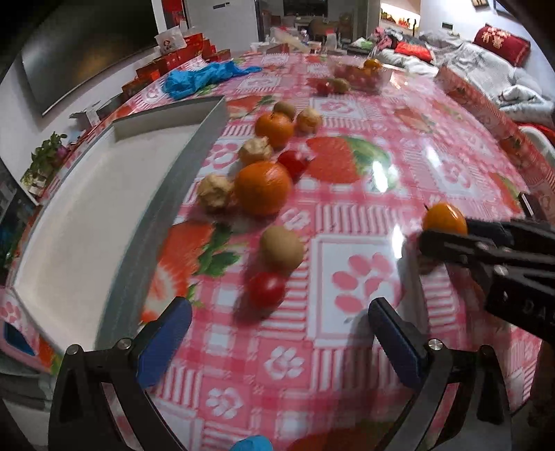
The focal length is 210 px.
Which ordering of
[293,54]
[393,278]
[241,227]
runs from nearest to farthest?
[393,278] → [241,227] → [293,54]

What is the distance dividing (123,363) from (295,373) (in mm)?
83

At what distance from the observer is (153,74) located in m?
1.12

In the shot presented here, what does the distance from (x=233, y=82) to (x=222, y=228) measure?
1.197 feet

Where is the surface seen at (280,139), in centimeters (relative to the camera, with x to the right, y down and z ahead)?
(0.1, -9.0, 18.2)

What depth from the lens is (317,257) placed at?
133 mm

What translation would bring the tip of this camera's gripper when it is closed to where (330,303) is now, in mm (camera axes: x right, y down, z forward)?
(29, 3, -14)

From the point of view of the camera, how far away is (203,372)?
0.318 feet

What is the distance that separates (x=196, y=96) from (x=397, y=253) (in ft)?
1.33

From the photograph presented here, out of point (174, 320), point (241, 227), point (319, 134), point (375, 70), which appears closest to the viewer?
point (174, 320)

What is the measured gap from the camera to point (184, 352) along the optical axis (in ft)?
0.34

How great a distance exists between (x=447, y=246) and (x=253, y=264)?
0.391ft

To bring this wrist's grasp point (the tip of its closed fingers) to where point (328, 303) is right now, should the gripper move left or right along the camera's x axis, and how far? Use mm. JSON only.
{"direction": "right", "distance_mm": 28}

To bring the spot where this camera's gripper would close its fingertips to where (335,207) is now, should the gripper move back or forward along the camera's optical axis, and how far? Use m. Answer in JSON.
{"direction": "forward", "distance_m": 0.022}

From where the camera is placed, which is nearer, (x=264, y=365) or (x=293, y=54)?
(x=264, y=365)

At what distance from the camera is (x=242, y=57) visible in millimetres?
481

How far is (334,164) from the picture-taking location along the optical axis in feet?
0.59

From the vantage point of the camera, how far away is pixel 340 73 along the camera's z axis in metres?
0.28

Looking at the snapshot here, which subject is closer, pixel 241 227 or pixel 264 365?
pixel 264 365

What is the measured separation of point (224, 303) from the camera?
0.394 feet

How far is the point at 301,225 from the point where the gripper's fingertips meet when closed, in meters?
0.05

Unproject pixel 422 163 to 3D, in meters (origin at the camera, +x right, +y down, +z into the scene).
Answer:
(0.151, -0.078, 0.180)

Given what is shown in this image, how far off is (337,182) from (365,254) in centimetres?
6.6

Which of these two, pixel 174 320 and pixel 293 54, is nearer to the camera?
pixel 174 320

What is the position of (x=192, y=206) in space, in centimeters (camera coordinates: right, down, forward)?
(-7.0, -2.4, 16.1)

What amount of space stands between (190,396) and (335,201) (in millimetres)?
163

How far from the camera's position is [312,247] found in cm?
13.6
